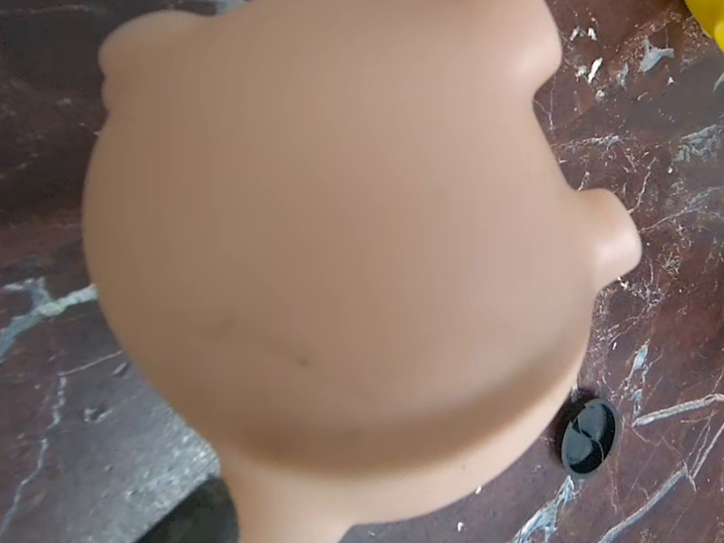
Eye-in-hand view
Q: Identify the one closer to the camera: the spot at pixel x=47, y=292 or the spot at pixel x=686, y=357.
A: the spot at pixel x=47, y=292
Q: From the camera, how far is the spot at pixel x=651, y=446 (cm)?
A: 27.5 cm
Q: I need to know: is the spot at pixel x=717, y=208 over 60 cm from the camera?
A: no
Q: Camera-to-spot at pixel x=89, y=125 range (cm)?
A: 16.4 cm
